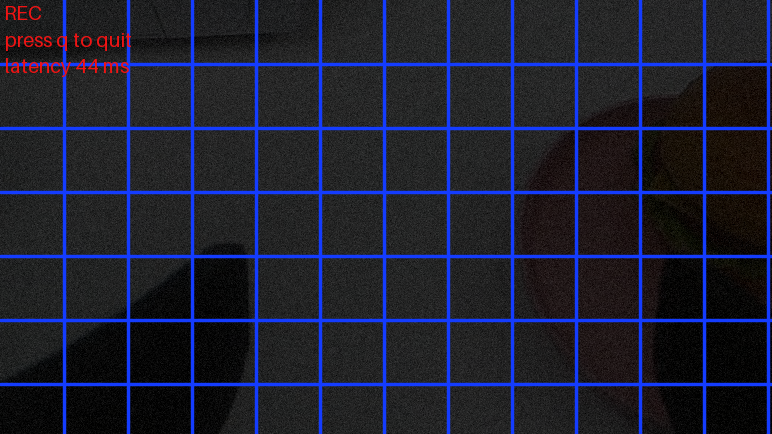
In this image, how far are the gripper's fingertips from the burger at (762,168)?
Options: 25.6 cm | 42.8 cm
25.6 cm

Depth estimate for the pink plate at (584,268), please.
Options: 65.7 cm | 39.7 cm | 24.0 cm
39.7 cm

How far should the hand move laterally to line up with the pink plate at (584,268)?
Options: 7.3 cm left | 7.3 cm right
7.3 cm right

